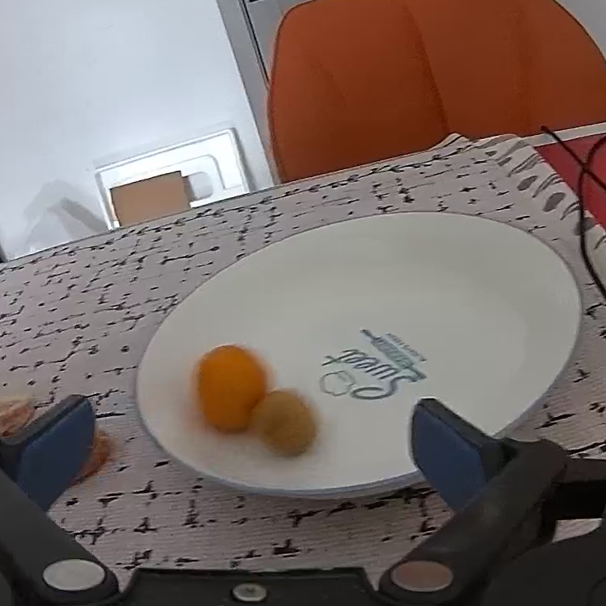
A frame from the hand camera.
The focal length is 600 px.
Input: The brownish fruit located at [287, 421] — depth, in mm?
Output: Around 231 millimeters.
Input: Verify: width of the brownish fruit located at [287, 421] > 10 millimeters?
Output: yes
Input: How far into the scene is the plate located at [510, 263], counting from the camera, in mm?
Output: About 273 millimeters.
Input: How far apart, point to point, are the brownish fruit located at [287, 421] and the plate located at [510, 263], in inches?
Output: Roughly 5.3 inches.
